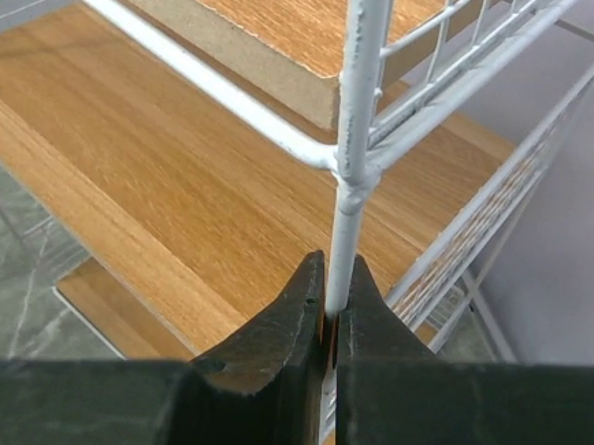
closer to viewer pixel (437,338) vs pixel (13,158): Pixel (13,158)
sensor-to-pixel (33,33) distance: 32.6 cm
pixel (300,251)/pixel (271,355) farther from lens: Pixel (300,251)
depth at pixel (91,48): 32.0 cm
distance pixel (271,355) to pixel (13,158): 23.5 cm
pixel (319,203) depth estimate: 26.4 cm
